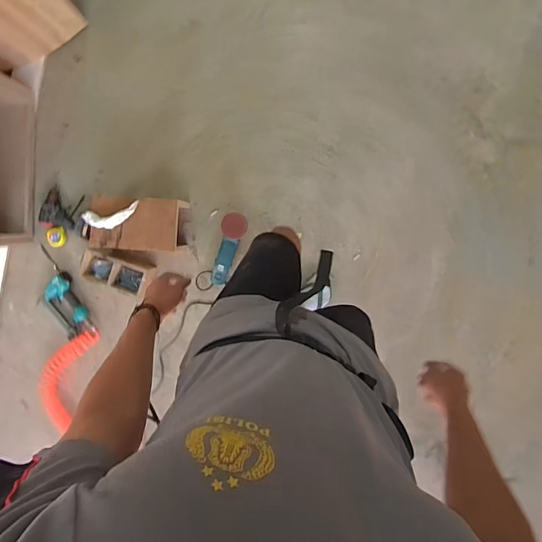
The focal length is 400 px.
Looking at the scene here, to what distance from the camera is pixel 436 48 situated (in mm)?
1514

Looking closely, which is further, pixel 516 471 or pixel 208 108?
pixel 516 471

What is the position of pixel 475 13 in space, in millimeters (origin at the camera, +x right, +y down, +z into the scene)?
(848, -1076, 1617)

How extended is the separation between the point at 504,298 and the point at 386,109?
849mm

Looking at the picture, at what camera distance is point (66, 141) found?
1.578 m

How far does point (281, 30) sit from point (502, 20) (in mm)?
897

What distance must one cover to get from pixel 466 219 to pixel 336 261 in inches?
21.71

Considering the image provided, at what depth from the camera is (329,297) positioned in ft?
5.130

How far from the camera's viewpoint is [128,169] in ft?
5.158

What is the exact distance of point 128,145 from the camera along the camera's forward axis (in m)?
1.562

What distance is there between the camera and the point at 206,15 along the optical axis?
1.591m

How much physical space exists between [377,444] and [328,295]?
1.195 m

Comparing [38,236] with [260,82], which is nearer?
[260,82]

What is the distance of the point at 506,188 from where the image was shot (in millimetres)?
1589

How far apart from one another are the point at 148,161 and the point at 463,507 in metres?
1.474

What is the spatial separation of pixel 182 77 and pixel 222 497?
161.4cm

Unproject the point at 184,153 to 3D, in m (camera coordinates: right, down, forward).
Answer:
(-0.355, -0.482, 1.541)

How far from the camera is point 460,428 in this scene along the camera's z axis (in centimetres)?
62.4

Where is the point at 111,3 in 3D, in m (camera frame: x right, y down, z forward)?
(-0.727, -1.218, 1.600)

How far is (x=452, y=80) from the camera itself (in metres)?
1.531
